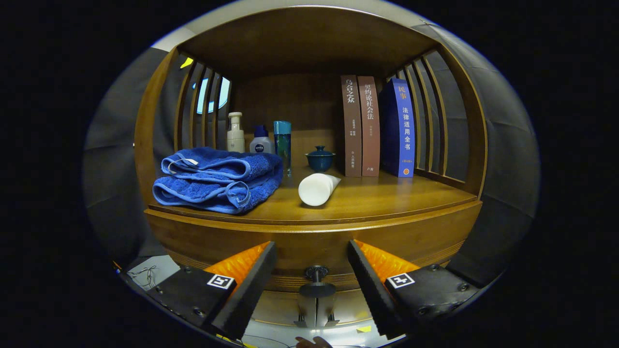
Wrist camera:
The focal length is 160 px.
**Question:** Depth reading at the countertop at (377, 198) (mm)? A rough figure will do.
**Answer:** About 193 millimetres.

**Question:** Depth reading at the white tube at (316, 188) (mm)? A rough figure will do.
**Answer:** About 172 millimetres.

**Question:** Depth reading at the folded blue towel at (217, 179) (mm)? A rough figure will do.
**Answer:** About 156 millimetres.

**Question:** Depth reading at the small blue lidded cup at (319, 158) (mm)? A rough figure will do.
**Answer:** About 354 millimetres.

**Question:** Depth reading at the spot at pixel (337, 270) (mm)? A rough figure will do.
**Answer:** About 138 millimetres.

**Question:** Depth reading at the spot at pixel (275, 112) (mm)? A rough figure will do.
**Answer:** About 437 millimetres.

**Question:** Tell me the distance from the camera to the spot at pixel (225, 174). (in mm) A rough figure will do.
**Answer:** Somewhere near 168 millimetres.

